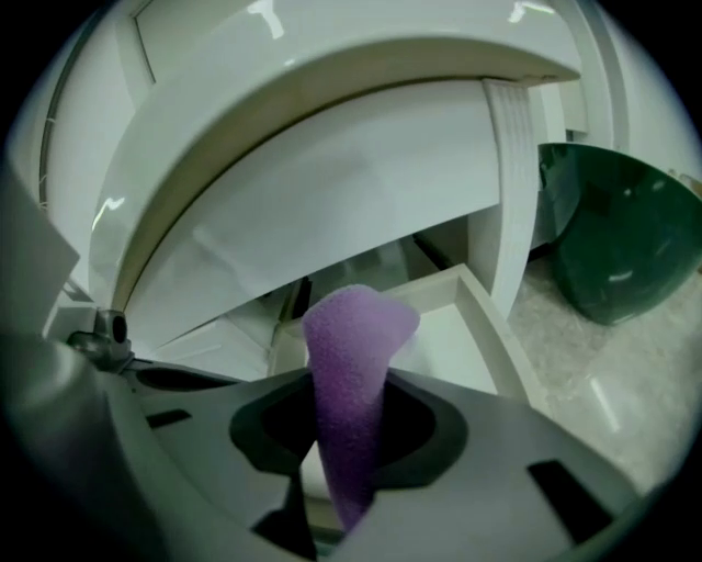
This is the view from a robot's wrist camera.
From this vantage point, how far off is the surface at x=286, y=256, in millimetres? Close to 115 millimetres.
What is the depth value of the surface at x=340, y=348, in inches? The surface at x=340, y=348 sits about 3.0 inches away.
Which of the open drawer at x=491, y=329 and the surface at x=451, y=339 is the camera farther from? The surface at x=451, y=339 is further away.
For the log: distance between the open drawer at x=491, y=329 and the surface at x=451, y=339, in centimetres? That's roughly 6.0 centimetres.
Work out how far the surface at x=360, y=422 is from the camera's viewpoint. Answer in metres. Approximately 0.064 metres.
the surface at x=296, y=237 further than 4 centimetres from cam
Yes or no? Yes.
